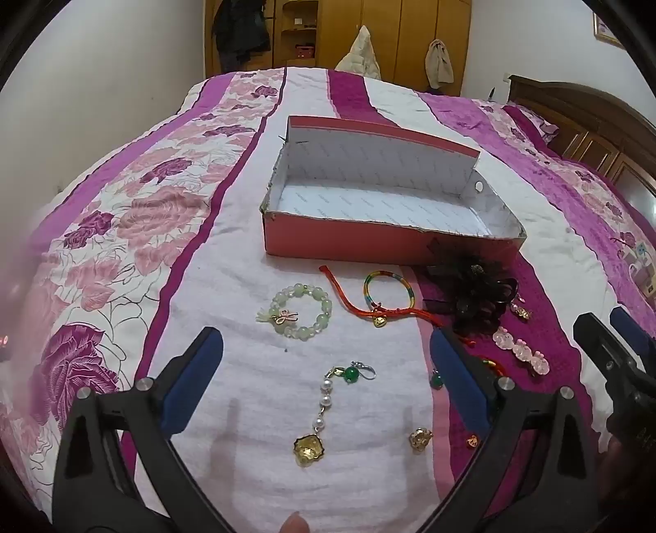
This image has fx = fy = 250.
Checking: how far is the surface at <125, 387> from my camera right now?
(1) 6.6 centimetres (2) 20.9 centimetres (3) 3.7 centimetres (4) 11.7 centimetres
4
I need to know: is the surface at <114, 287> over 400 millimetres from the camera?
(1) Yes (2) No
2
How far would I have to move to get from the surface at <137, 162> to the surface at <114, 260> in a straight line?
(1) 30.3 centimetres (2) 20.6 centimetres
1
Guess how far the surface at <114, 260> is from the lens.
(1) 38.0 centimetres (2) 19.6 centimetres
2
